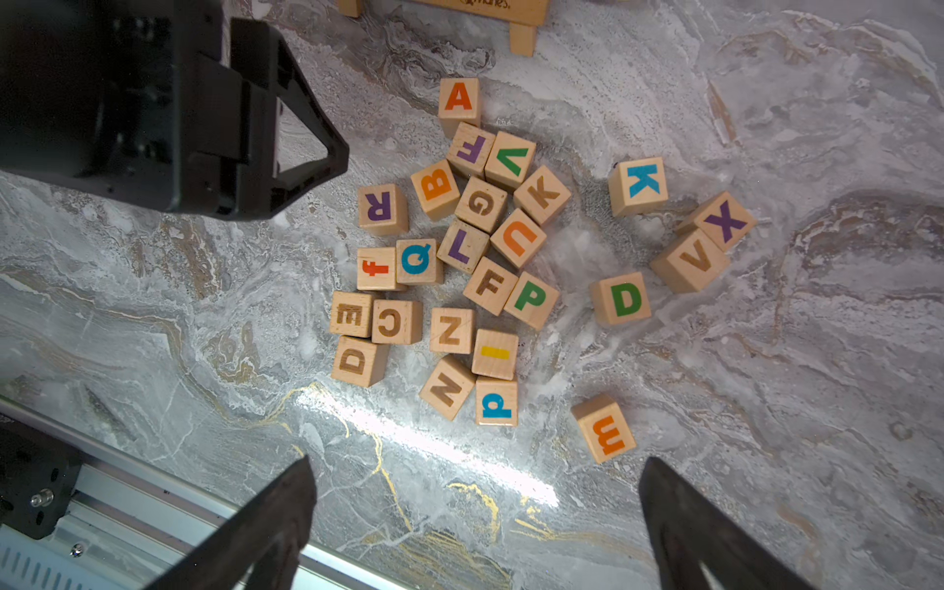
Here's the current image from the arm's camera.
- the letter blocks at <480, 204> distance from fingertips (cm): 18.1
